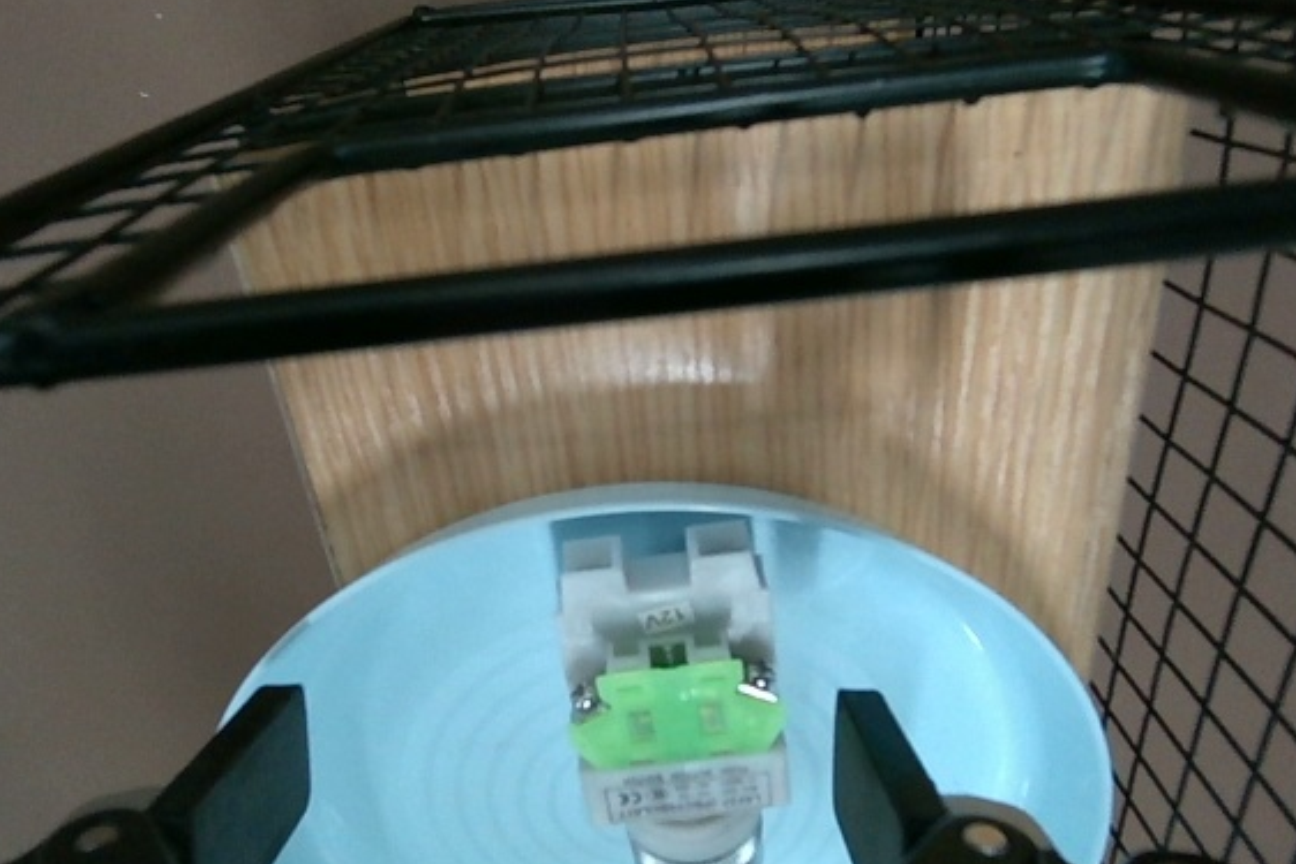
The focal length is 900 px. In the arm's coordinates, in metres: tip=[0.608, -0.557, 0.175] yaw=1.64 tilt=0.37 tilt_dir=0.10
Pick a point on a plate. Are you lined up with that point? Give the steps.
Plate: at (411, 763)
Going straight down, the gripper lands at: (571, 739)
Gap right in the picture: about -0.037 m
Gap up in the picture: about -0.030 m
Picture right, in the arm's axes = (cos(yaw), sin(yaw)) = (cos(1.64), sin(1.64)) = (-0.069, 0.998)
Picture up, in the arm's axes = (-sin(yaw), cos(yaw)) = (-0.998, -0.069)
Move = gap right * picture right + gap up * picture up = -0.037 * (-0.069, 0.998) + (-0.030) * (-0.998, -0.069) = (0.032, -0.035) m
Target = tip + move = (0.608, -0.557) + (0.032, -0.035) = (0.640, -0.592) m
Length of the move = sqrt(0.032^2 + (-0.035)^2) = 0.047 m
Lined up (within 0.02 m)? 0.047 >= 0.02, so no
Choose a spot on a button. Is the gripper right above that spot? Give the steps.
Button: at (667, 724)
Going straight down, the gripper lands at: (571, 739)
Gap right in the picture: about 0.018 m
Gap up in the picture: about 0.010 m
Picture right, in the arm's axes = (cos(yaw), sin(yaw)) = (cos(1.64), sin(1.64)) = (-0.069, 0.998)
Picture up, in the arm's axes = (-sin(yaw), cos(yaw)) = (-0.998, -0.069)
Move = gap right * picture right + gap up * picture up = 0.018 * (-0.069, 0.998) + 0.010 * (-0.998, -0.069) = (-0.011, 0.017) m
Target = tip + move = (0.608, -0.557) + (-0.011, 0.017) = (0.597, -0.540) m
Length of the move = sqrt((-0.011)^2 + 0.017^2) = 0.02025 m
Lined up (within 0.02 m)? 0.02025 >= 0.02, so no
